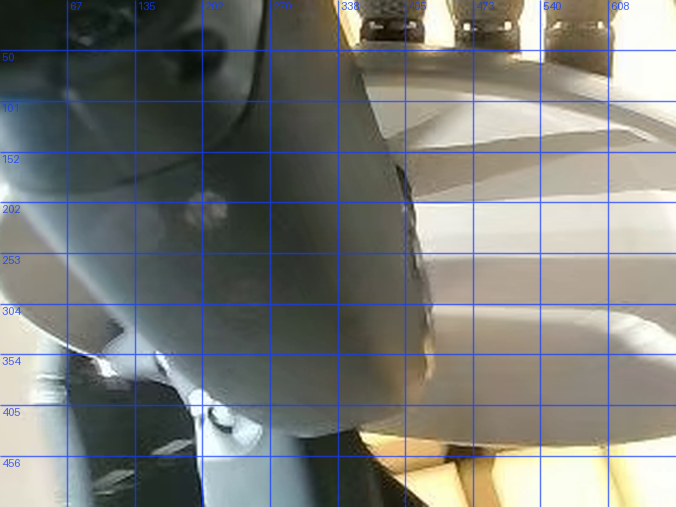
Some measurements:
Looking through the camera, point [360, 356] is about 94mm away.
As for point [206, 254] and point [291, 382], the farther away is point [291, 382].
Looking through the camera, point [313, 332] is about 87mm away.
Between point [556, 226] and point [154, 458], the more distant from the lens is point [154, 458].
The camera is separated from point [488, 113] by 110mm.
